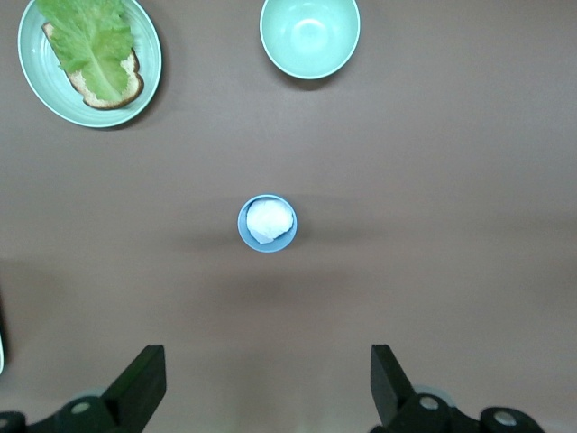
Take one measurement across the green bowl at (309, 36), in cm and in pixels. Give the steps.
Real size ≈ 13.2 cm
Edge pixels: (261, 39), (357, 39)
Size in the image = 357 − 261 = 96 px
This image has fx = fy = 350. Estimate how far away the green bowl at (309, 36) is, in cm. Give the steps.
Depth = focal length × real size / size in the image = 350 × 13.2 / 96 = 48.1 cm
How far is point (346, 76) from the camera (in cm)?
53.1
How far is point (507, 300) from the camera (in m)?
0.61
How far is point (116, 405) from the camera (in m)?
0.11
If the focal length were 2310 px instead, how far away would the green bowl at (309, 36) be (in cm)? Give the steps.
Depth = focal length × real size / size in the image = 2310 × 13.2 / 96 = 317.6 cm
